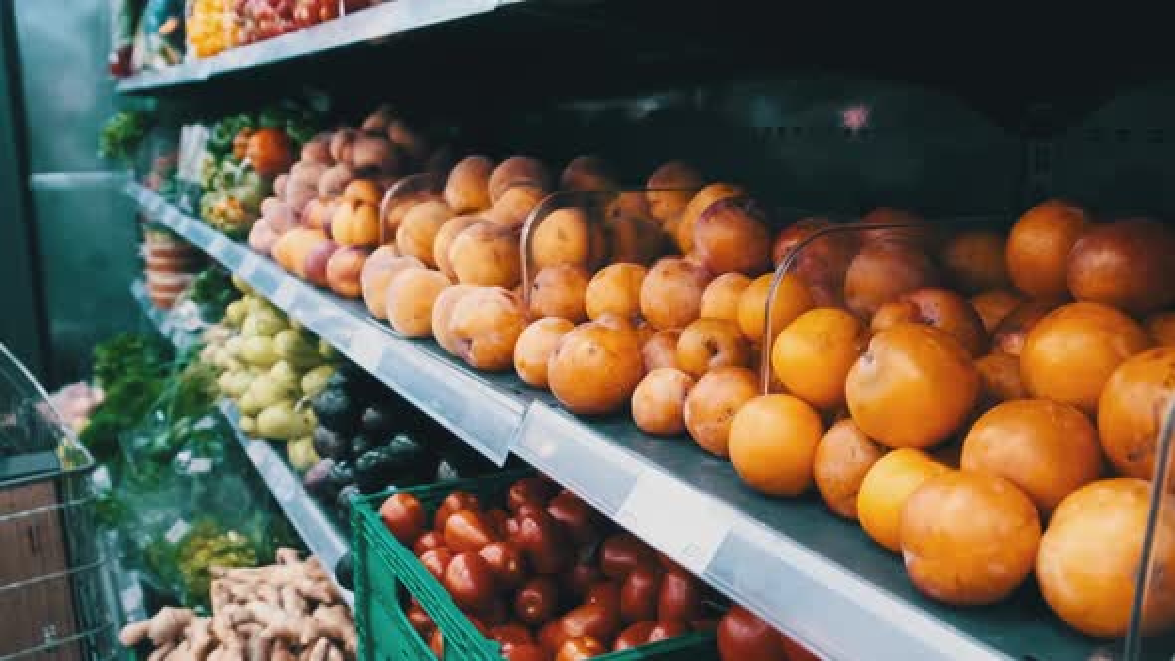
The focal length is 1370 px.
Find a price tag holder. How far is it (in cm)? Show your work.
Pixel: (676, 520)
Endpoints: (630, 492), (717, 546)
Apparent span = √((717 - 630)² + (546 - 492)²) = 102 px
True span ≈ 4.8 cm
Depth = focal length × true span / apparent span = 1370 × 4.8 / 102 = 64.5 cm
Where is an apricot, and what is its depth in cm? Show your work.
Pixel: (968, 538)
Endpoints: (901, 536), (1038, 540)
Apparent span = √((1038 - 901)² + (540 - 536)²) = 137 px
True span ≈ 5.2 cm
Depth = focal length × true span / apparent span = 1370 × 5.2 / 137 = 52.0 cm
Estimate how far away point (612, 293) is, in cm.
85.0
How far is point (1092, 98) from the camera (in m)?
0.748
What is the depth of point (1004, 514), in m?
0.523
